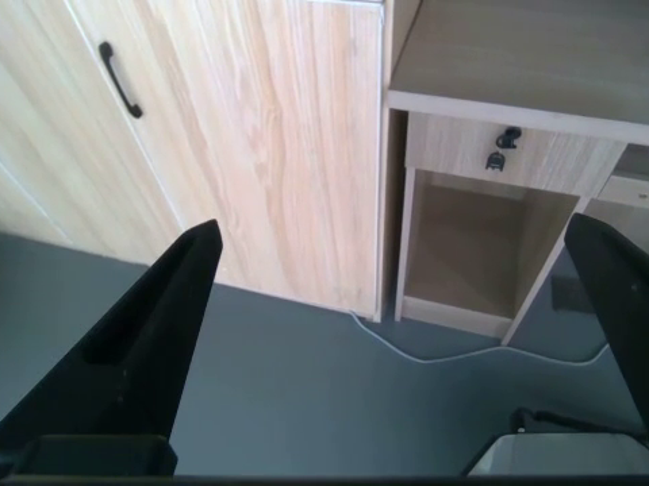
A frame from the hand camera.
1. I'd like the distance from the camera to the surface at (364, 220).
83 cm.
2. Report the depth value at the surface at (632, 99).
56 cm.
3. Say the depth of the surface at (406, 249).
91 cm.
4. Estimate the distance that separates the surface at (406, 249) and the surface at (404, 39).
41 cm.
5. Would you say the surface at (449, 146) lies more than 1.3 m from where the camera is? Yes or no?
No.
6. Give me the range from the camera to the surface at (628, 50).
63 cm.
